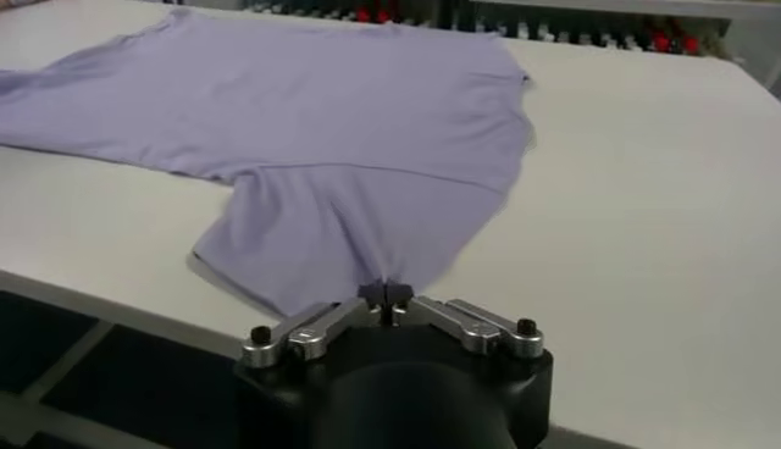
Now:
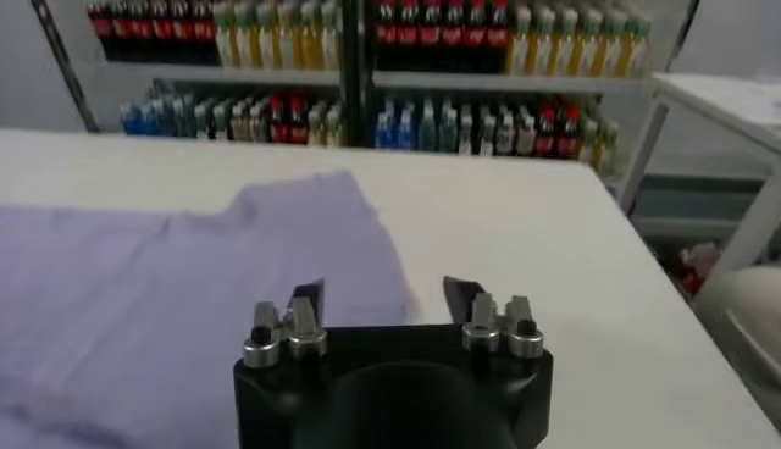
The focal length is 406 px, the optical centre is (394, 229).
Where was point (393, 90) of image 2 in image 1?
[484, 12]
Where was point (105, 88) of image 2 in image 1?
out of view
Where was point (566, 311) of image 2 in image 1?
[705, 177]
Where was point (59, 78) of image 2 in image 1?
out of view
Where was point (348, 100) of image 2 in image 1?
[439, 12]
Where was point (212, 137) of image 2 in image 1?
hidden
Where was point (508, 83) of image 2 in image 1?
[619, 3]
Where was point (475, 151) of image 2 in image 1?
hidden
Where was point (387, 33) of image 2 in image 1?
out of view
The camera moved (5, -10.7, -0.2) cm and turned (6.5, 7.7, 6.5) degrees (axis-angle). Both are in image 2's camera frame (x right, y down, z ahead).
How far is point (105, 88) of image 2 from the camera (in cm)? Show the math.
Match in image 1: out of view, so can't triangulate
Depth by eye ≈ 146.8 cm
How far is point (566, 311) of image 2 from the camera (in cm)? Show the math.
Match in image 1: (705, 177)
Lens distortion: small
Without the rotation = (705, 177) rotated by (-6.5, -7.7, -6.5) degrees = (619, 197)
Disparity in y = 197 - 311 = -114 px
Pixels from centre = 197 - 229 = -32 px
Depth = (focal length × move down - pixels from centre × move ahead) / disparity = (406 × (-10.7) - (-32) × (-0.2)) / (-114) = (-4344.2 - 6.4) / (-114) = -4350.6 / (-114) = 38.2 cm
